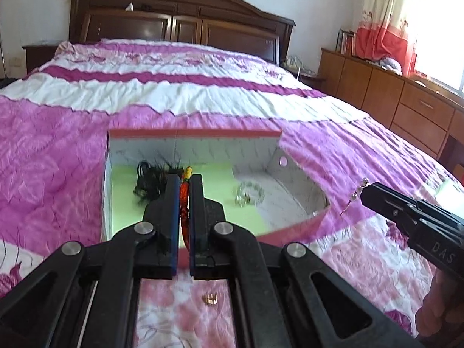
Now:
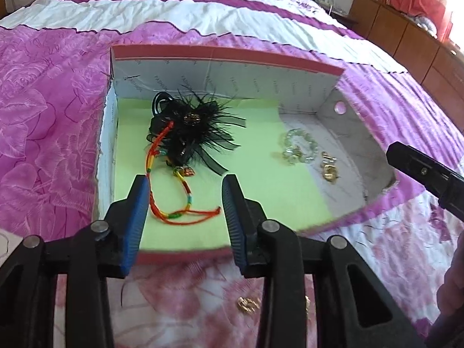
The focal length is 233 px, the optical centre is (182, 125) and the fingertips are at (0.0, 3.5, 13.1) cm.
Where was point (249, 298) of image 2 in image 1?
[211, 294]
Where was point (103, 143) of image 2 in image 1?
[105, 196]
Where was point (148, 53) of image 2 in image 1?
[132, 134]
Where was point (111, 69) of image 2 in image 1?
[108, 146]
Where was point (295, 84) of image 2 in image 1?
[243, 149]
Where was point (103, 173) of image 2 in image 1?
[105, 216]
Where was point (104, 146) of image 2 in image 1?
[105, 198]
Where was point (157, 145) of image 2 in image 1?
[141, 197]
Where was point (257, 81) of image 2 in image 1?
[211, 150]
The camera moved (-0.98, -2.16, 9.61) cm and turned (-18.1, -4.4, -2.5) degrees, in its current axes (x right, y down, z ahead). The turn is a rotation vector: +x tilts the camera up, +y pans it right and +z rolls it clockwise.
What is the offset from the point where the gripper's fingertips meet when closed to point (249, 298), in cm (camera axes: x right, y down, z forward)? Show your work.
Match in image 1: (211, 294)
Lens distortion: large, but it has little effect on this depth
Corrected for the turn = (211, 294) rotated by (18.1, 4.4, 2.5) degrees = (219, 202)
Parallax in y = 202 - 298 = -96 px
Pixels from centre = 202 - 125 = 77 px
Depth = (focal length × move down - pixels from centre × move ahead) / parallax = (233 × (-2.16) - 77 × 9.61) / (-96) = (-503.28 - 739.97) / (-96) = -1243.25 / (-96) = 13.0 cm
Right of the camera ≈ 4.9 cm
Down from the camera ≈ 12.7 cm
Offset = (right, down, depth) - fingertips = (4.9, 12.7, 13.0) - (0.0, 3.5, 13.1) = (4.9, 9.2, -0.1) cm
Between the fingers? no
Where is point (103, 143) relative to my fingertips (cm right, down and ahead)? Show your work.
Match in image 1: (105, 196)
Lens distortion: too large to triangulate
Estimated depth ≈ 16.7 cm
Right of the camera ≈ -6.0 cm
Down from the camera ≈ 1.4 cm
Offset = (right, down, depth) - fingertips = (-6.0, 1.4, 16.7) - (0.0, 3.5, 13.1) = (-6.0, -2.1, 3.6) cm
Between the fingers? no
